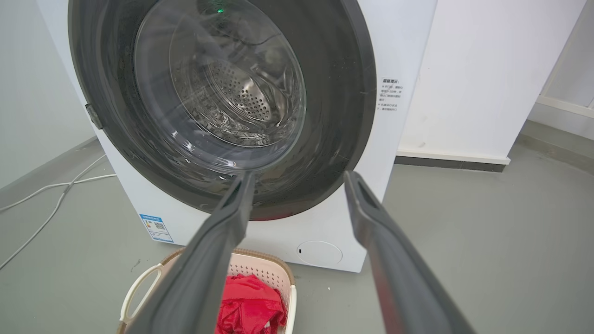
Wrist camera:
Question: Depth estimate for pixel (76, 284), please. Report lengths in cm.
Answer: 61.0 centimetres

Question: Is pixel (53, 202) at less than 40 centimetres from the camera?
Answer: No

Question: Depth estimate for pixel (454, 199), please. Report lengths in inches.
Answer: 33.3 inches

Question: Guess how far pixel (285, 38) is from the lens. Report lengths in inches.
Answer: 12.1 inches

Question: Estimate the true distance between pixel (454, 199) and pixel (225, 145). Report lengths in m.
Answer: 0.847 metres

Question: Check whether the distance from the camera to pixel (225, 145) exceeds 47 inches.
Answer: No

